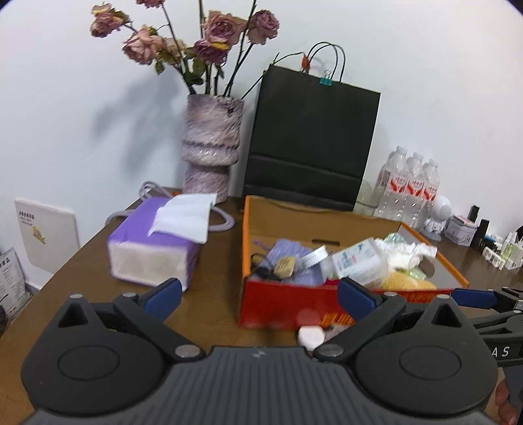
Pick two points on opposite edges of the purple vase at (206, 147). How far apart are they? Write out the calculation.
Actual size ~ 12.1 cm
Edge pixels: (182, 145), (237, 151)
Size in the image = sqrt((237 - 182)**2 + (151 - 145)**2) = 55 px
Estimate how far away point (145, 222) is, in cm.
27.3
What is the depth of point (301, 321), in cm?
24.3
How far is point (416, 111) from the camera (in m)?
0.540
